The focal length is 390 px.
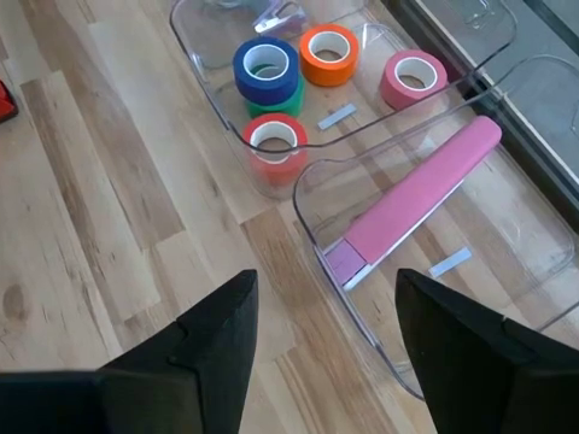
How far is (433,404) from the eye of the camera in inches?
3.37

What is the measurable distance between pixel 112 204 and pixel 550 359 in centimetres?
36.9

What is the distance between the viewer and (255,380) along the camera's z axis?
31.3cm

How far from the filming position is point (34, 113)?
39.8 cm

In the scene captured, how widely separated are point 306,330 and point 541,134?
11.17 inches

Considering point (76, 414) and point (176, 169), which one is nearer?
point (76, 414)

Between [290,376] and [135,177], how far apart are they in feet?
0.753

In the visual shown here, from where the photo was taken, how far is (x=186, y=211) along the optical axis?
1.195ft

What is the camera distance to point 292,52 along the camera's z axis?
1.208 feet

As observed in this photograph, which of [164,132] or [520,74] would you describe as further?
[164,132]

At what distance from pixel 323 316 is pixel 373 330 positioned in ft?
0.141

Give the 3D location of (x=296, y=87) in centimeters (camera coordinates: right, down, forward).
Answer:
(0.6, -12.2, 37.1)

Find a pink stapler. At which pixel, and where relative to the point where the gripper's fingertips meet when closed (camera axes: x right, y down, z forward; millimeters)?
[415, 192], offset (84, -38, 189)

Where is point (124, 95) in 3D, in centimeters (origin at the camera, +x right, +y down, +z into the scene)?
(-17.1, -12.6, 40.9)

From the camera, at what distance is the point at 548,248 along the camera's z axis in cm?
35.7

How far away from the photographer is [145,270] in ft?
1.127

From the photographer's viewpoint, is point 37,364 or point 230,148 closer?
point 37,364

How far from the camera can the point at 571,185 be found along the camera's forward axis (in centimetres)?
35.5
